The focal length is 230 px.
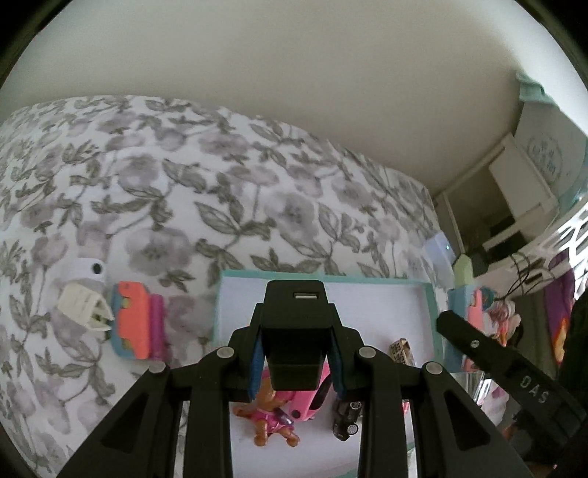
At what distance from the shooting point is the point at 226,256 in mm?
225

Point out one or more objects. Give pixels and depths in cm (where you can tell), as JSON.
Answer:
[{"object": "floral bedsheet", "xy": [220, 191], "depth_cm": 25.0}, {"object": "white plug", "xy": [82, 307]}, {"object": "black toy car", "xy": [347, 417], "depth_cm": 16.7}, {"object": "pink toy", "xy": [316, 395]}, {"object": "black USB charger", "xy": [294, 332], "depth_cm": 8.3}, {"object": "coral-and-blue toy", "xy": [136, 325], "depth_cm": 14.8}]

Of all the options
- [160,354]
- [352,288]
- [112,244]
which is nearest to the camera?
[160,354]

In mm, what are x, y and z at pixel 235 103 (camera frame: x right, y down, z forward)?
(-104, -273, 337)

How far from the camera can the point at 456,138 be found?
14.29 inches

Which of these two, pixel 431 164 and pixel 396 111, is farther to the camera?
pixel 431 164

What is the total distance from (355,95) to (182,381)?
1.472 ft

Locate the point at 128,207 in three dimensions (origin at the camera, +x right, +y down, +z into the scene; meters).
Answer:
(-0.185, -0.051, 0.202)

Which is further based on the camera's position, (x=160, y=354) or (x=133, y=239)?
(x=133, y=239)

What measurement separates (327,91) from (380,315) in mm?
373

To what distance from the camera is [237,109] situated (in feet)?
1.137

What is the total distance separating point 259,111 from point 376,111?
22.2 centimetres

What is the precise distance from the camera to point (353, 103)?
339 mm

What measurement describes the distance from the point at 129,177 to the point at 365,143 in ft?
1.398

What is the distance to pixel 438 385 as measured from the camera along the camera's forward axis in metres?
0.054

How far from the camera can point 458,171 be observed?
0.441 m

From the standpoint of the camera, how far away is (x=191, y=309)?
19.2cm

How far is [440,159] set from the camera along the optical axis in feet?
1.386
